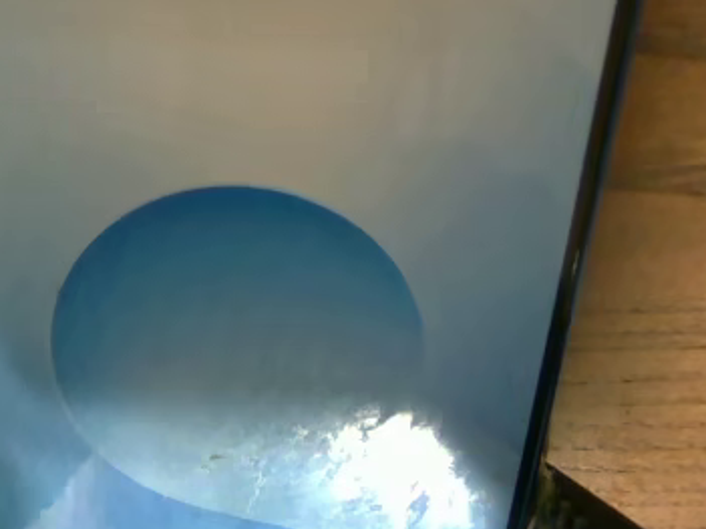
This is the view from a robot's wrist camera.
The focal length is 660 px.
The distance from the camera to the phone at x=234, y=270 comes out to 2.8 inches.
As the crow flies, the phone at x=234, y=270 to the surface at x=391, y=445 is 1.2 inches.
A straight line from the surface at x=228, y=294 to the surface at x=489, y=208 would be 1.2 inches long.
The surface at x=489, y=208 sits 2.9 inches from the camera.
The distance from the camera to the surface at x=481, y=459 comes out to 3.4 inches.
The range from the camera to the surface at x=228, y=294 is 2.8 inches.
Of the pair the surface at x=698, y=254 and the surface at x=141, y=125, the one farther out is the surface at x=698, y=254.
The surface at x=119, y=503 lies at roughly 3.2 inches from the camera.
